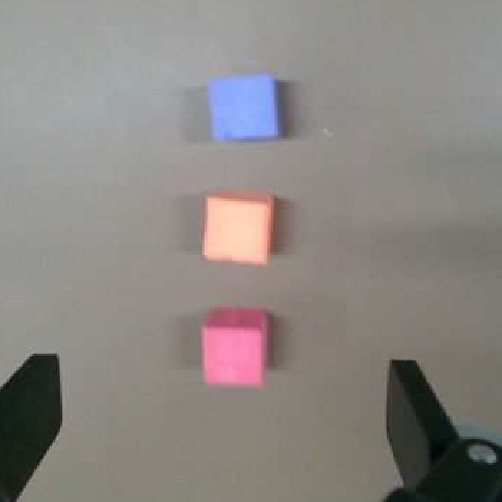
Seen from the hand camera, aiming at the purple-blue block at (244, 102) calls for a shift up.
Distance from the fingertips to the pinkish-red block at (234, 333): 40.9 cm.
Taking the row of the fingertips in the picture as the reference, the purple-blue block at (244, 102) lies above it.
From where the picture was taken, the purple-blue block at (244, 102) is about 53.5 cm away.
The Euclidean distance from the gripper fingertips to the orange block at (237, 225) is 39.0 cm.
